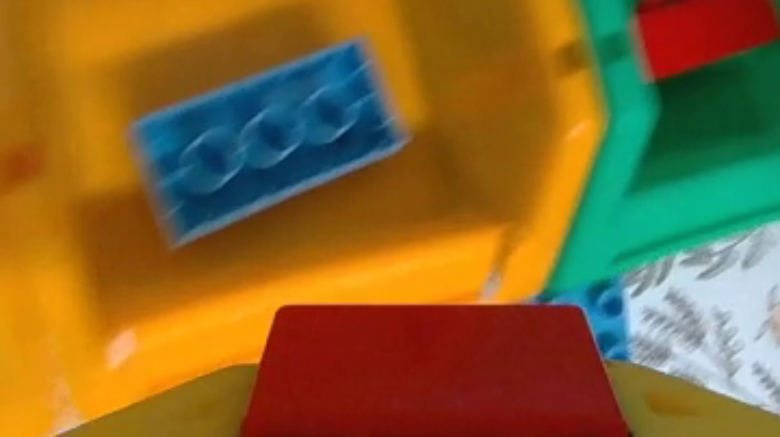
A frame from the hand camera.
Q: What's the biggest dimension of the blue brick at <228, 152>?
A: 6.4cm
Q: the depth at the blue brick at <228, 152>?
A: 21.1cm
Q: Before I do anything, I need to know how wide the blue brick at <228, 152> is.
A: 3.1cm
